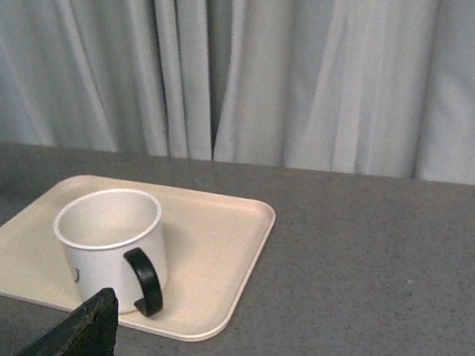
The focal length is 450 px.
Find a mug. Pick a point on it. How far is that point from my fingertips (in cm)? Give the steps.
Where the fingertips would meet: pixel (300, 303), depth ≈ 10.0 cm
Mug: pixel (110, 232), depth ≈ 44.9 cm
Ahead = object depth - fingertip depth = 44.9 - 10.0 = 34.9 cm
Right of the fingertips ≈ -16.5 cm
Down from the fingertips ≈ 0.6 cm
Distance = √(ahead² + right² + down²) = √(34.9² + (-16.5)² + 0.6²) = 38.6 cm
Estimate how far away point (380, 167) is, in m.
0.651
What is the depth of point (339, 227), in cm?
53.7
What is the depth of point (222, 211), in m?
0.569
